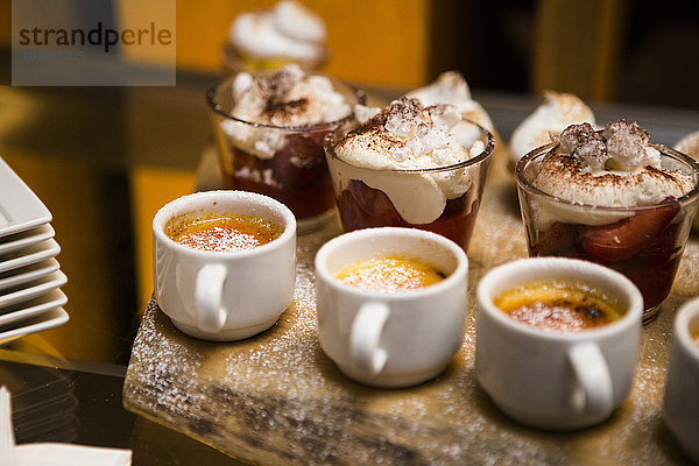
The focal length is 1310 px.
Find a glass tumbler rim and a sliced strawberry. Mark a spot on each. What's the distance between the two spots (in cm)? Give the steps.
Glass tumbler rim: pixel (415, 170), depth ≈ 58.0 cm
Sliced strawberry: pixel (626, 234), depth ≈ 54.7 cm
Offset across the image ≈ 9.1 cm
Depth offset = 58.0 - 54.7 = 3.3 cm
Straight-line distance = √(offset across the image² + depth offset²) = √(9.1² + 3.3²) = 9.7 cm
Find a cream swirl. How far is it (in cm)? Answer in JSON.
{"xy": [609, 168], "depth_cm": 56.8}
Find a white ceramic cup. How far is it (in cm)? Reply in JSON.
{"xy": [556, 357], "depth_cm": 48.0}
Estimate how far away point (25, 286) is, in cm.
57.5
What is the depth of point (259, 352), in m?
0.55
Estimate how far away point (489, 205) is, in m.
0.69
